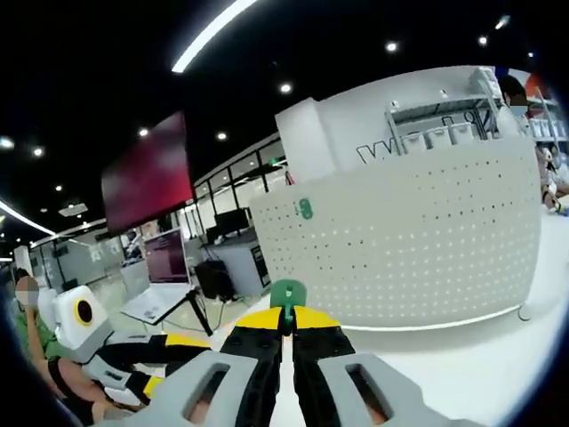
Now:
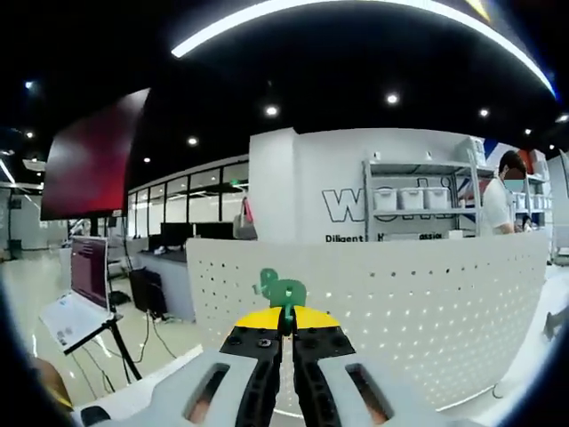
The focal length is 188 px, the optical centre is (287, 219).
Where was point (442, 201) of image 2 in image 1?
[468, 136]
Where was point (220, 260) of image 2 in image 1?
[273, 203]
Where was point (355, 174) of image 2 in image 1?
[382, 126]
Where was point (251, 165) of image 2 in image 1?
[283, 141]
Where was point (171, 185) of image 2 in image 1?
[213, 181]
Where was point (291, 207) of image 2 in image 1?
[331, 170]
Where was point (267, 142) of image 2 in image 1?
[292, 117]
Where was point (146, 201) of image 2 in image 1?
[193, 203]
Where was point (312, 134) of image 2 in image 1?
[331, 98]
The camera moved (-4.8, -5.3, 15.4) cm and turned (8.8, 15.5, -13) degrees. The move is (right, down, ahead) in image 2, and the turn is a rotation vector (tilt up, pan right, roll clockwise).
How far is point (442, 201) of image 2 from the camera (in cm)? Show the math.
Match in image 1: (468, 136)
Lens distortion: too large to triangulate
Depth by eye ≈ 160.5 cm
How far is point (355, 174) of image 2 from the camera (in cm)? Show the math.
Match in image 1: (382, 126)
Lens distortion: too large to triangulate
Depth by eye ≈ 252.6 cm
